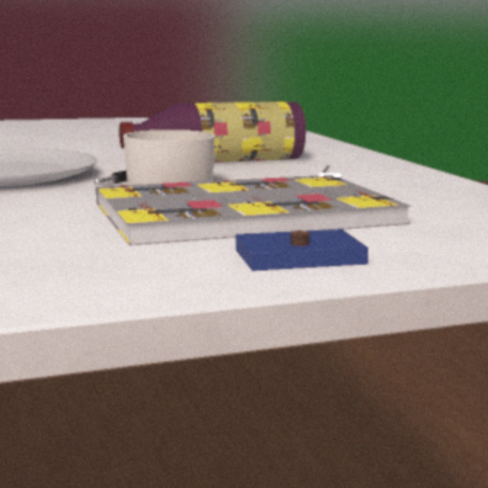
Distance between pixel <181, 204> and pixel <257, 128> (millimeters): 311mm
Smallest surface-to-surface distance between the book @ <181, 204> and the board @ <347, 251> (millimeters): 35mm
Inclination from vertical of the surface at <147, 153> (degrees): 2°
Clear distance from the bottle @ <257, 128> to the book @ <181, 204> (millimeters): 168mm
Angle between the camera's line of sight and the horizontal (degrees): 14°
